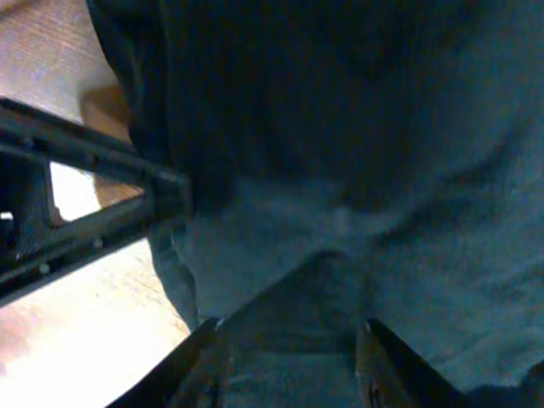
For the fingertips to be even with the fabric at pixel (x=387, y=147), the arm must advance 5.4 cm.
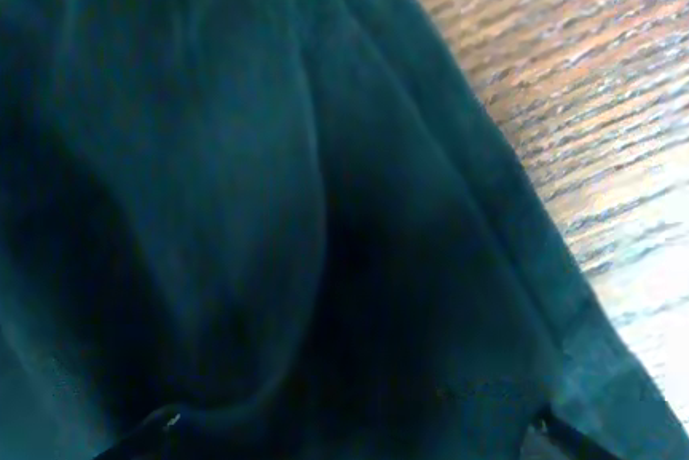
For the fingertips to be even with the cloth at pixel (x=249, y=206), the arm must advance 2.1 cm.
